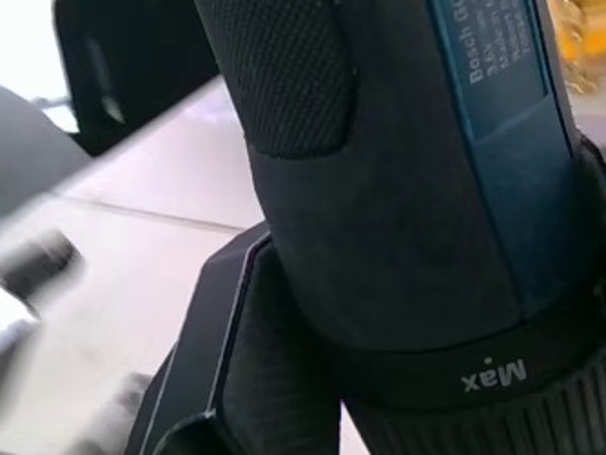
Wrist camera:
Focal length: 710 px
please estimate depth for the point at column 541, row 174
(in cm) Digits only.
6.7
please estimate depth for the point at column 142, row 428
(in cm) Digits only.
6.7
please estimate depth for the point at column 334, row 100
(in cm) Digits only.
6.3
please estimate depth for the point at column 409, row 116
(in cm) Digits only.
6.2
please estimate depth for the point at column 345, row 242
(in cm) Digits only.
7.0
